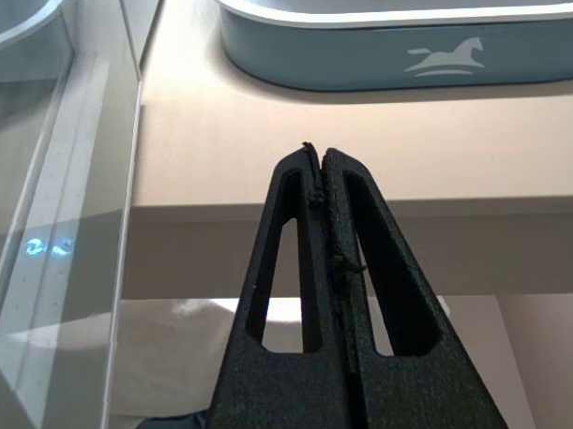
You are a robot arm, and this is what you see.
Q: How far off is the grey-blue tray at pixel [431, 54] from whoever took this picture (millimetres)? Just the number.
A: 439
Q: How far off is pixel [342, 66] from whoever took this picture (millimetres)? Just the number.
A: 446
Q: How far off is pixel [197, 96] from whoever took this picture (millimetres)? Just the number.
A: 461
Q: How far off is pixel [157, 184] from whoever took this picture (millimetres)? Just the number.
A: 390
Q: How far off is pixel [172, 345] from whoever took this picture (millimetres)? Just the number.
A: 664
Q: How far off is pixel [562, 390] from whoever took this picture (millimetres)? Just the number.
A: 703
